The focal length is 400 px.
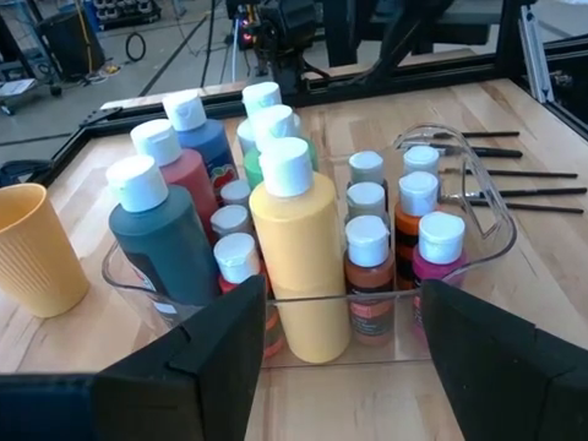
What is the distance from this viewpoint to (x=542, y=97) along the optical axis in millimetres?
559

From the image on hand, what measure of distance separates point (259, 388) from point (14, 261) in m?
0.221

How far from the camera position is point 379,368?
0.923ft

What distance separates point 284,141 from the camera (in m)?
0.214

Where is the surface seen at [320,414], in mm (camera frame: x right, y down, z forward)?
(18, 130, 263)

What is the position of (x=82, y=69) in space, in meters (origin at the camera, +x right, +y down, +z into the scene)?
(-2.014, -1.443, 3.841)

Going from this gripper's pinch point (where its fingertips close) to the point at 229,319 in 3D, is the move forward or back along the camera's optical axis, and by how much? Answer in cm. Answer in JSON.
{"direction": "back", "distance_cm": 2.9}

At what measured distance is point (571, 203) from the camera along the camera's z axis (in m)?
0.381

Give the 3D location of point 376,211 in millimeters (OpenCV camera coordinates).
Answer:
(56, -6, 268)

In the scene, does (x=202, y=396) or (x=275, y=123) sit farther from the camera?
(x=275, y=123)

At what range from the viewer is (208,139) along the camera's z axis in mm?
305

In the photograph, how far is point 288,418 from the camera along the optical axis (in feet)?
0.867

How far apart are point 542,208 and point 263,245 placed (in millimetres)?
305

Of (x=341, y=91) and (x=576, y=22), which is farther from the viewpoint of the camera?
(x=576, y=22)

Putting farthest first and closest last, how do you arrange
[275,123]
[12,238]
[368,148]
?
[368,148] > [12,238] > [275,123]

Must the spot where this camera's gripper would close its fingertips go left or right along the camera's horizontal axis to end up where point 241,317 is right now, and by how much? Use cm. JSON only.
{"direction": "left", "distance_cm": 2.5}

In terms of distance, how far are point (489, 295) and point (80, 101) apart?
396.1 centimetres

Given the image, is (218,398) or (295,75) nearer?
(218,398)

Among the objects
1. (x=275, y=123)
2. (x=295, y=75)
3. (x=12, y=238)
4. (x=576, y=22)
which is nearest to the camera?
(x=275, y=123)

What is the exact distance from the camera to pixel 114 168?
0.734 feet

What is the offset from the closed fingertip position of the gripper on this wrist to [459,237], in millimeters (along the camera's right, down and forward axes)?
(84, -10, 122)

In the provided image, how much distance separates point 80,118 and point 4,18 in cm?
130.4

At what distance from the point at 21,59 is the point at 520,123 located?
14.337ft

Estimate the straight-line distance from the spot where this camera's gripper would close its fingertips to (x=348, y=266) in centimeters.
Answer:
14.2

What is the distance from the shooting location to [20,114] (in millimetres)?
3491

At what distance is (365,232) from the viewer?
0.800 ft

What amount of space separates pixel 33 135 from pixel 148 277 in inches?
137.98
